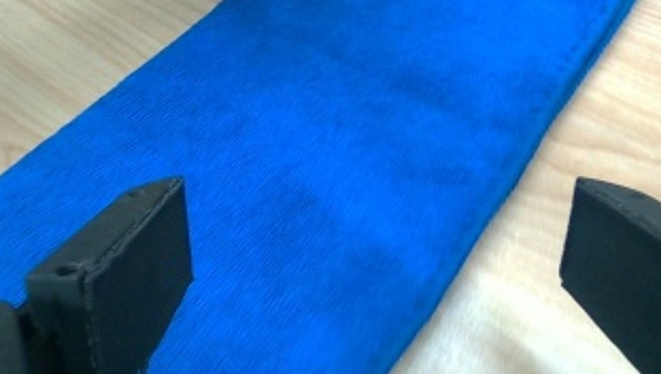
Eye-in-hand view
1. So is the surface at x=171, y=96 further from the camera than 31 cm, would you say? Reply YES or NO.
NO
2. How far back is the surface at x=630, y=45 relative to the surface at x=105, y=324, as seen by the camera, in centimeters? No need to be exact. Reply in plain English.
Roughly 11 cm farther from the camera.
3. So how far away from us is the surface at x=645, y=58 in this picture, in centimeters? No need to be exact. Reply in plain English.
17 cm.
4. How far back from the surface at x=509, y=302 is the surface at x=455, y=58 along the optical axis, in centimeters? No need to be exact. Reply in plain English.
Estimated 4 cm.
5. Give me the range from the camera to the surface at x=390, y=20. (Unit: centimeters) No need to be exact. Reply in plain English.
Close to 19 cm.
